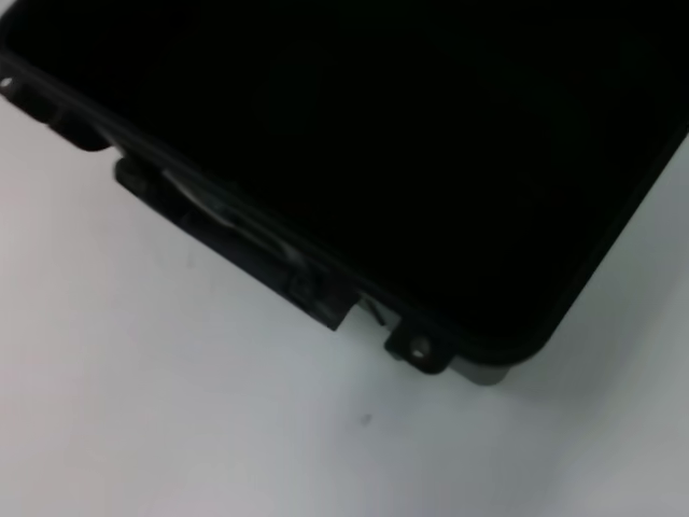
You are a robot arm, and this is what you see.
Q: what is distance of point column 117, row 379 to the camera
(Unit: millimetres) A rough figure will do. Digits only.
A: 324
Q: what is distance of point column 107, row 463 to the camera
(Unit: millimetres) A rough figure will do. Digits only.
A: 312
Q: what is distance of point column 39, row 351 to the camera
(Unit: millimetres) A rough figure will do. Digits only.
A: 339
